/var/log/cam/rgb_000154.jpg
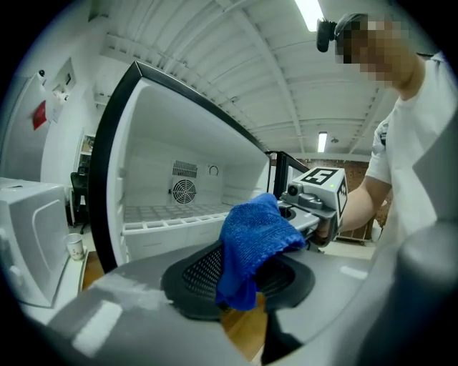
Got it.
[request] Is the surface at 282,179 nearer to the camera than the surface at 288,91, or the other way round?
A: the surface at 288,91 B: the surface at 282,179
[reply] B
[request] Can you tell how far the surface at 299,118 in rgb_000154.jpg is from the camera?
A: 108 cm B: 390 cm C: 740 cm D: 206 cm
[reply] D
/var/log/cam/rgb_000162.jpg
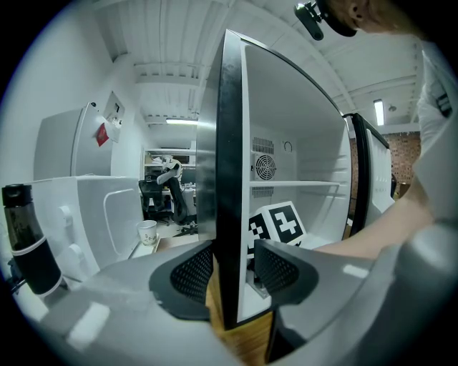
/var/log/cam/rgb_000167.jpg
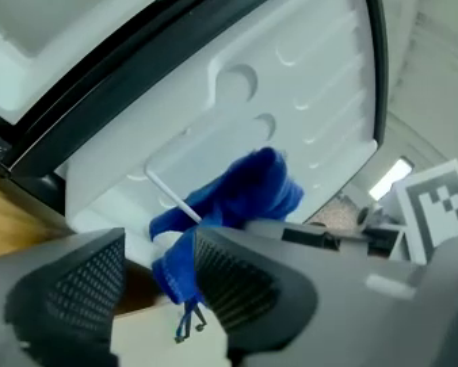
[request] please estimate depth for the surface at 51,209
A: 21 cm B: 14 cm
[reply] B
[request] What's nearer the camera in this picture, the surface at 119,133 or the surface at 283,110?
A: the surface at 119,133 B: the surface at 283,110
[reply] A
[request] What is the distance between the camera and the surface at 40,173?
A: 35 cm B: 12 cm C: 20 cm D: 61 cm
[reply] B
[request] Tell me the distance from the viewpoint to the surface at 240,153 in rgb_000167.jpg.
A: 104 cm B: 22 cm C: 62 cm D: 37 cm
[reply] B
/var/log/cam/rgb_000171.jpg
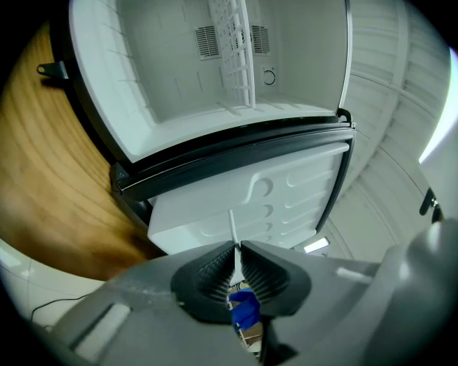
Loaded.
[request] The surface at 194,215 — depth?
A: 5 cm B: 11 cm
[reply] B
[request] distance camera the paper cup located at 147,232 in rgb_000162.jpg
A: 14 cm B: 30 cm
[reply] B
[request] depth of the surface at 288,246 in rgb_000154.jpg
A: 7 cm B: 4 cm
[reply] A
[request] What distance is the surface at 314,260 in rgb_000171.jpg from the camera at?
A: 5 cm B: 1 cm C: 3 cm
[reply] A
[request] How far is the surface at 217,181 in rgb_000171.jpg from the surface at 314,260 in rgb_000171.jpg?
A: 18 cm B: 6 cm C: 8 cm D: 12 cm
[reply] D
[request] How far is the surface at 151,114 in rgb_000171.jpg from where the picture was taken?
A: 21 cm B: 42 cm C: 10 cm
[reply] A
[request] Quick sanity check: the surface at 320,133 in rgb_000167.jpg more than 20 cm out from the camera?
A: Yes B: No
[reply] A
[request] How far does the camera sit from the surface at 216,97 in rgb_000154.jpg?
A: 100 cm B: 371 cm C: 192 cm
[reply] C
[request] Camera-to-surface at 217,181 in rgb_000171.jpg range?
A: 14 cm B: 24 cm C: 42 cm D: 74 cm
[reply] A
